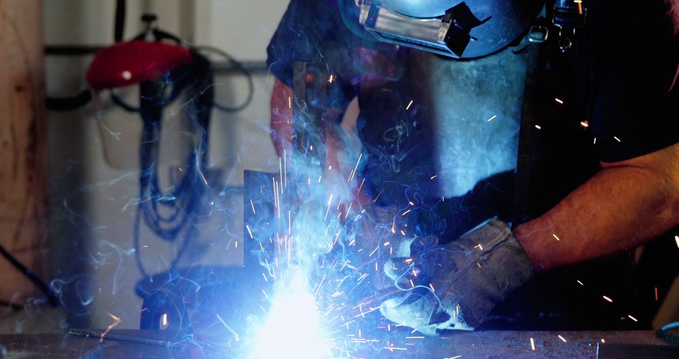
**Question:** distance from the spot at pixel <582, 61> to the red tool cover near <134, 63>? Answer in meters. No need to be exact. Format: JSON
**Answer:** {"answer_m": 1.1}

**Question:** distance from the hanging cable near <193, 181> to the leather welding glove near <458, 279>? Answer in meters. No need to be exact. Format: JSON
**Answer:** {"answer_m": 1.2}

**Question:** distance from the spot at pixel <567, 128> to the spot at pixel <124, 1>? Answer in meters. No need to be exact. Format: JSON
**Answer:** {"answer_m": 1.4}

